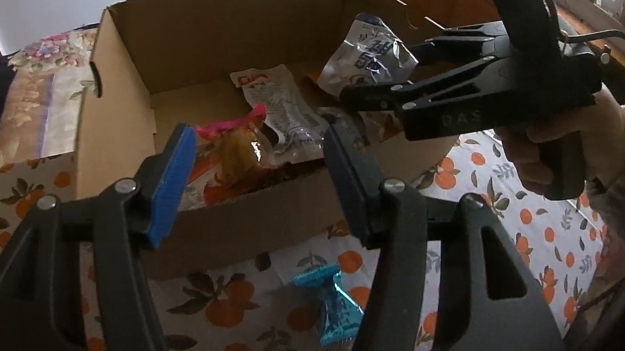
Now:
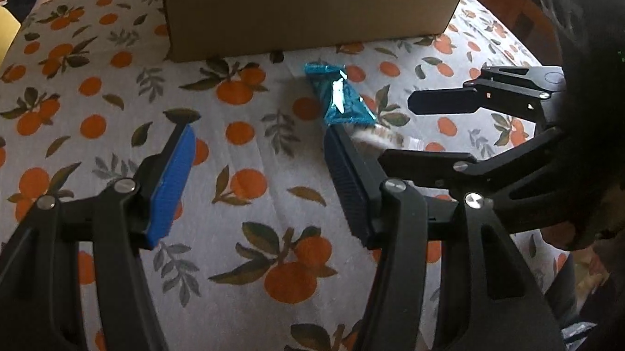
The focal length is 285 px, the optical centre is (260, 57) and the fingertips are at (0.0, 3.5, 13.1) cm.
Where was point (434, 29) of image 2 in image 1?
[434, 161]
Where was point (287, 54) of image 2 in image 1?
[273, 256]
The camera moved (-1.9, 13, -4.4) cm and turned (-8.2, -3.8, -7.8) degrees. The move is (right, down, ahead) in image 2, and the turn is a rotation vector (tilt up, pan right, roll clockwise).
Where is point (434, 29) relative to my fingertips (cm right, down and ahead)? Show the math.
Same point in image 1: (434, 161)
Lens distortion: too large to triangulate
Estimated depth ~ 28.2 cm
Right of the camera ~ 19.9 cm
Down from the camera ~ -3.3 cm
Offset = (right, down, depth) - fingertips = (19.9, -3.3, 28.2) - (0.0, 3.5, 13.1) = (19.9, -6.8, 15.1) cm
Between the fingers? no
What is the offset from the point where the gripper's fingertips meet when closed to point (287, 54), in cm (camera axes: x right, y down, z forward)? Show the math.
Same point in image 1: (273, 256)
Lens distortion: too large to triangulate
Estimated depth ~ 24.5 cm
Right of the camera = (x - centre x) * depth / focal length = (287 - 260) * 24.5 / 285 = 2.3 cm
Down from the camera = (y - centre y) * depth / focal length = (54 - 57) * 24.5 / 285 = -0.3 cm
Offset = (right, down, depth) - fingertips = (2.3, -0.3, 24.5) - (0.0, 3.5, 13.1) = (2.3, -3.8, 11.4) cm
Between the fingers? no
